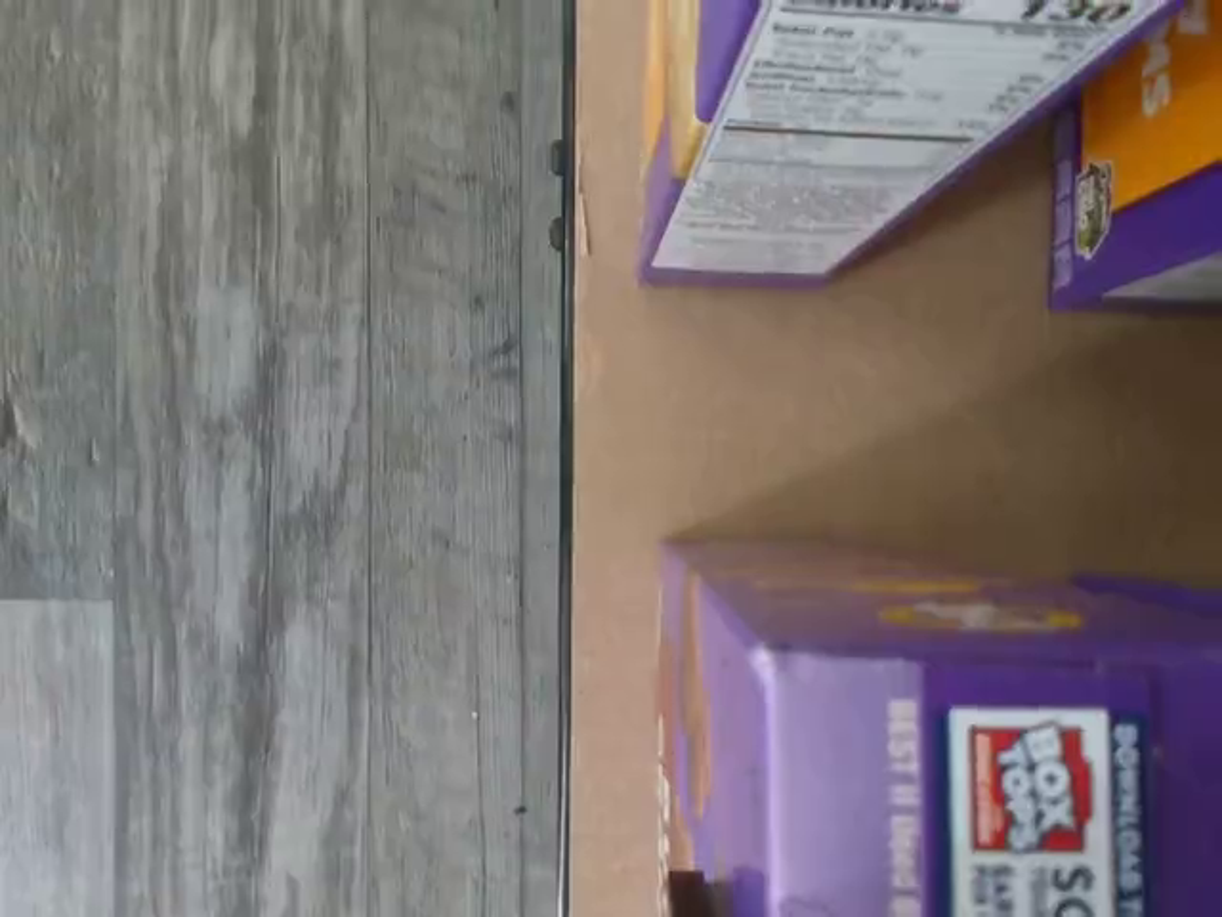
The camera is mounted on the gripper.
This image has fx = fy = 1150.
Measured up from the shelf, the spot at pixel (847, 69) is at 6 inches.
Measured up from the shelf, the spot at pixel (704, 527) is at 0 inches.
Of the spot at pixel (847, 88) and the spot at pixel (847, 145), the spot at pixel (847, 88) is higher.
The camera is 12 inches above the shelf.
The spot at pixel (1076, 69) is 6 inches above the shelf.
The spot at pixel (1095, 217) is 1 inch above the shelf.
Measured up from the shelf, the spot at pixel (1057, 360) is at 0 inches.
